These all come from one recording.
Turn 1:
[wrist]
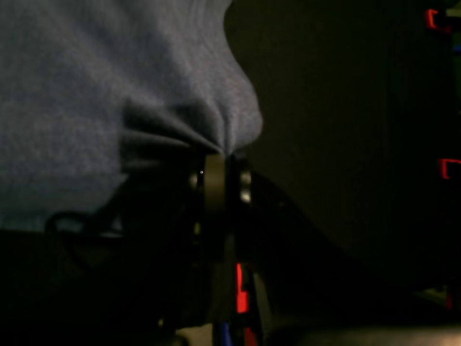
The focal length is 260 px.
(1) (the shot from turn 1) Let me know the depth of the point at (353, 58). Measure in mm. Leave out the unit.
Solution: 333
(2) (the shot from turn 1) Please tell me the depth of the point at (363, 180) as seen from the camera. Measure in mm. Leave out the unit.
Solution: 323
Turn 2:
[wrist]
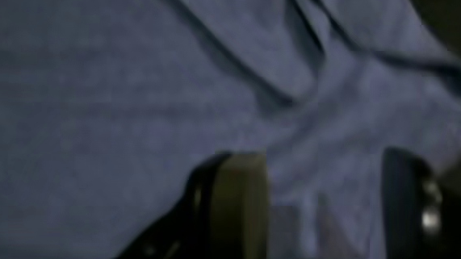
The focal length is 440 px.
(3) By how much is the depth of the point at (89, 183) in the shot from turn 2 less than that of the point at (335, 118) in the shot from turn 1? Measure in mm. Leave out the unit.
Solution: 47
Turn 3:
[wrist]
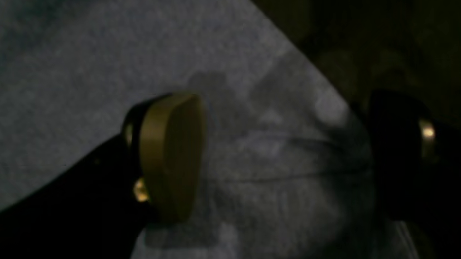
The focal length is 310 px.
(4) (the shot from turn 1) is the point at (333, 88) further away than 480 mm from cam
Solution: Nope
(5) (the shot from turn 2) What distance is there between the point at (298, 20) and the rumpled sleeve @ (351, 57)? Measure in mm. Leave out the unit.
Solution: 45
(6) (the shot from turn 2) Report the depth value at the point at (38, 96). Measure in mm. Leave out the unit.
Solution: 281
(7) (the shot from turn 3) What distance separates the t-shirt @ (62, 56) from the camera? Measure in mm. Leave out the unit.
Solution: 131
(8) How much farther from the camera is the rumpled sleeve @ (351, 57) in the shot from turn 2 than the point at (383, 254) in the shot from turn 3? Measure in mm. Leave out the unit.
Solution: 209
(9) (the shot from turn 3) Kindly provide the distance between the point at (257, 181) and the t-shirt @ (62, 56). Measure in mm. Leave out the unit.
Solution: 91
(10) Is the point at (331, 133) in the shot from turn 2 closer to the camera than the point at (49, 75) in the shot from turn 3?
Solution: Nope
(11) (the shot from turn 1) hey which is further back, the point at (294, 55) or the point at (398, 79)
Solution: point at (398, 79)
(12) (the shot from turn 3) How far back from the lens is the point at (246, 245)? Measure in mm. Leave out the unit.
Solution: 117
